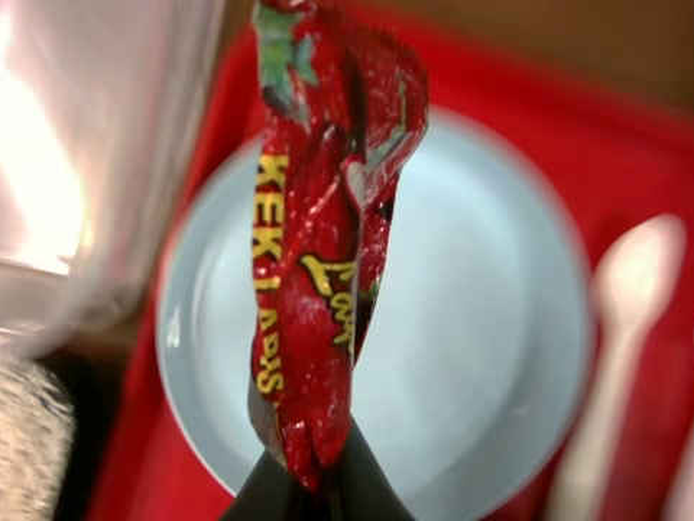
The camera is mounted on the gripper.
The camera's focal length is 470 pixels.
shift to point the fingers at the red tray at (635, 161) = Right: 6 inches and up: 1 inch.
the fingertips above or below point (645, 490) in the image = Above.
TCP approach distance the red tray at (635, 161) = 7 inches.
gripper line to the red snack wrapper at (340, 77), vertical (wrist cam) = Up: 3 inches.
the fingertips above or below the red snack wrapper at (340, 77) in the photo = Below.
